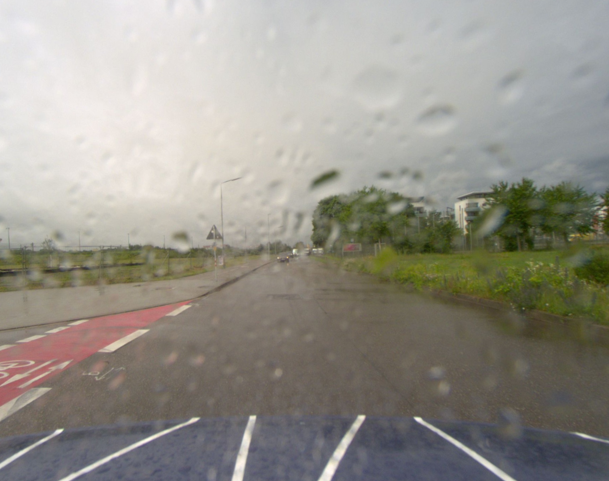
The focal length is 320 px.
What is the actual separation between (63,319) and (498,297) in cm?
1081

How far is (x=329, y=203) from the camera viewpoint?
74845 mm

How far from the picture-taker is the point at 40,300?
10.5 metres

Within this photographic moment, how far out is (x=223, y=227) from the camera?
30.5 metres

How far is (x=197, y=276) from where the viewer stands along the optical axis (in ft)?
69.9

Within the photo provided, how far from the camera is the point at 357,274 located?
21.3 meters

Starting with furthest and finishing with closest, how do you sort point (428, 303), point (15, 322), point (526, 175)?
point (526, 175) → point (428, 303) → point (15, 322)

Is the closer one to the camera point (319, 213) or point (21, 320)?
point (21, 320)

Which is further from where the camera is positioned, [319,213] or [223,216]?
[319,213]

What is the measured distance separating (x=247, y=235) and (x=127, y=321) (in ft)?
132

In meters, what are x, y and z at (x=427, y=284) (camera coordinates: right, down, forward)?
(4.37, 1.65, 12.71)

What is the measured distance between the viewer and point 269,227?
197ft

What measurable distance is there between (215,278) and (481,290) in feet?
44.3

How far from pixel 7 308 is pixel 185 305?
5926mm

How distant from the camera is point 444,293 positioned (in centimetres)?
1112

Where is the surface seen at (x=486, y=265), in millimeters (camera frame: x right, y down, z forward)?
(10614, 1559, 21405)

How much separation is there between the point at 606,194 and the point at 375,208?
36.0 meters

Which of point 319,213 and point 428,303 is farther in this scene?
point 319,213

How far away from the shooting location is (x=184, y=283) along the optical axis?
52.8ft

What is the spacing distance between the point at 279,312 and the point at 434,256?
26.0 metres

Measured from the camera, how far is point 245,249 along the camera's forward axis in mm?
46243

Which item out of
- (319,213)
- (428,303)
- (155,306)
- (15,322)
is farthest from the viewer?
(319,213)

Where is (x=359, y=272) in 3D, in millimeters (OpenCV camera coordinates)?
(3418, 2173, 22238)
